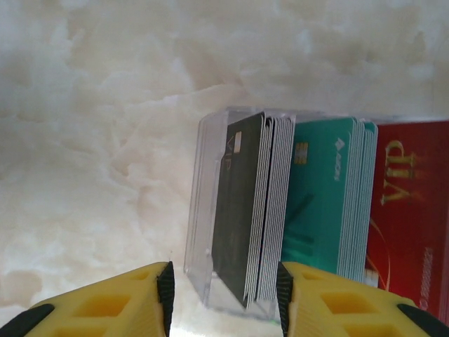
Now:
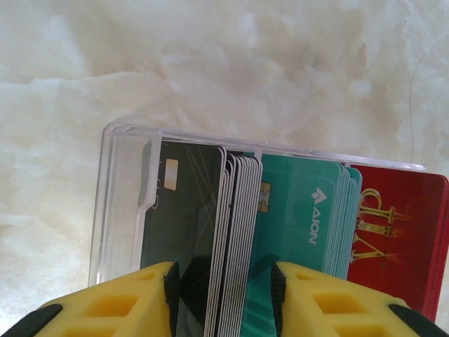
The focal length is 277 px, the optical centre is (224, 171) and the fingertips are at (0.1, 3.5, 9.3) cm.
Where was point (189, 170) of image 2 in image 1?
[247, 137]
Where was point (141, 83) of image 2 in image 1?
[226, 90]
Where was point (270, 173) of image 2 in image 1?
[307, 134]
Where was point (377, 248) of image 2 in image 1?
[403, 189]
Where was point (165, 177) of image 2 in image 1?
[234, 145]
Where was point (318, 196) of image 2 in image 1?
[339, 143]
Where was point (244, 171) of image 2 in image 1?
[279, 127]
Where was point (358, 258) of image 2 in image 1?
[387, 200]
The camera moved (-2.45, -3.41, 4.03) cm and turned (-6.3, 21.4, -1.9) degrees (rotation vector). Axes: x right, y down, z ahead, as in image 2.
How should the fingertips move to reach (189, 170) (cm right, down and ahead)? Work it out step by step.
In image 1: (247, 137)
Lens distortion: small
Corrected for the turn = (247, 137) rotated by (6.3, -21.4, 1.9) degrees = (142, 102)
Shift in y = 102 − 170 = -68 px
Pixels from centre = 102 − 171 = -69 px
Depth = (focal length × move down − pixels from centre × move ahead) ÷ shift = (277 × (-3.41) − (-69) × 4.03) ÷ (-68) = (-944.57 − (-278.07)) ÷ (-68) = -666.5 ÷ (-68) = 9.8 cm
Right of the camera = (x − centre x) × depth ÷ focal length = (189 − 224) × 9.8 ÷ 277 = -1.2 cm
Down from the camera = (y − centre y) × depth ÷ focal length = (170 − 171) × 9.8 ÷ 277 = 0.0 cm
Offset = (right, down, depth) − fingertips = (-1.2, 0.0, 9.8) − (0.1, 3.5, 9.3) = (-1.3, -3.5, 0.5) cm
Between the fingers? no
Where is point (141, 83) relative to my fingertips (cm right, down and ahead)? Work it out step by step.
In image 1: (226, 90)
Lens distortion: small
Corrected for the turn = (226, 90) rotated by (6.3, -21.4, 1.9) degrees = (119, 47)
Shift in y = 47 − 83 = -36 px
Pixels from centre = 47 − 171 = -124 px
Depth = (focal length × move down − pixels from centre × move ahead) ÷ shift = (277 × (-3.41) − (-124) × 4.03) ÷ (-36) = (-944.57 − (-499.72)) ÷ (-36) = -444.85 ÷ (-36) = 12.4 cm
Right of the camera = (x − centre x) × depth ÷ focal length = (141 − 224) × 12.4 ÷ 277 = -3.7 cm
Down from the camera = (y − centre y) × depth ÷ focal length = (83 − 171) × 12.4 ÷ 277 = -3.9 cm
Offset = (right, down, depth) − fingertips = (-3.7, -3.9, 12.4) − (0.1, 3.5, 9.3) = (-3.8, -7.4, 3.1) cm
Between the fingers? no
